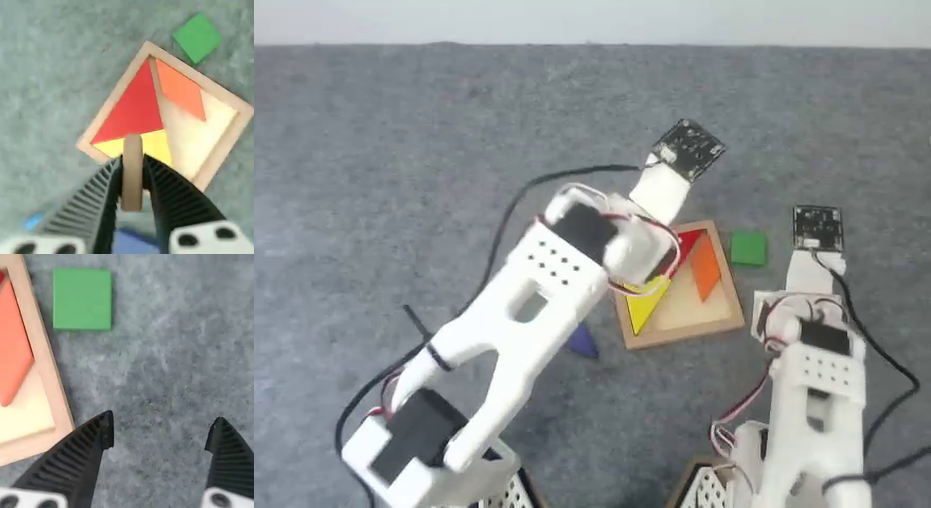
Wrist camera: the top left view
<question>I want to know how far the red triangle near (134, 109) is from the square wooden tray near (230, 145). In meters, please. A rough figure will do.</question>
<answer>approximately 0.10 meters</answer>
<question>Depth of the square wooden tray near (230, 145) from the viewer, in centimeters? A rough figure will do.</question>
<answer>approximately 22 centimeters</answer>
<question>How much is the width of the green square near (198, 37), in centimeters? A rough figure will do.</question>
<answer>approximately 4 centimeters</answer>
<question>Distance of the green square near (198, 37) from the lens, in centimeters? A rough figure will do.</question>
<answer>approximately 23 centimeters</answer>
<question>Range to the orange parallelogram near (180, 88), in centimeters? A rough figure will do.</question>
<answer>approximately 23 centimeters</answer>
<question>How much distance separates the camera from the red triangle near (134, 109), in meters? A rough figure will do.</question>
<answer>approximately 0.23 meters</answer>
